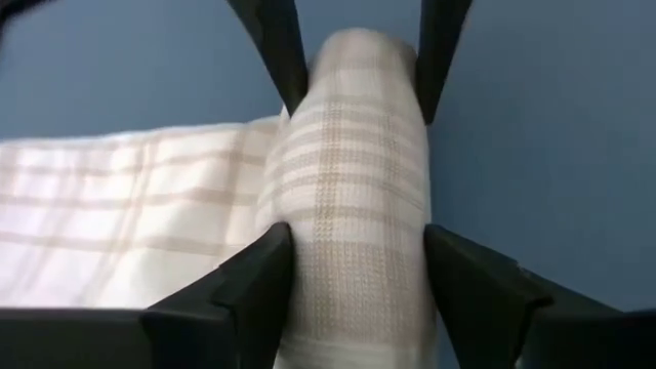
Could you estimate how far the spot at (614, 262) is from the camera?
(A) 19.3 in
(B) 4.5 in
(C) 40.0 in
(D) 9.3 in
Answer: B
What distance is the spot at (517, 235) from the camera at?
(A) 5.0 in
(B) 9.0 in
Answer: A
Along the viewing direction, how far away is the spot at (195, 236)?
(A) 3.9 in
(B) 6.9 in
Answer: B
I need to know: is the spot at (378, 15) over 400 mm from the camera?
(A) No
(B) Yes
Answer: A
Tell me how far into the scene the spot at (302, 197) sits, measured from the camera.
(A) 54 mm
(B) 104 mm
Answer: B
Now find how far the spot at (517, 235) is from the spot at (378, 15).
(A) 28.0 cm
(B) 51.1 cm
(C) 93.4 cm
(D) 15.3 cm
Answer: D
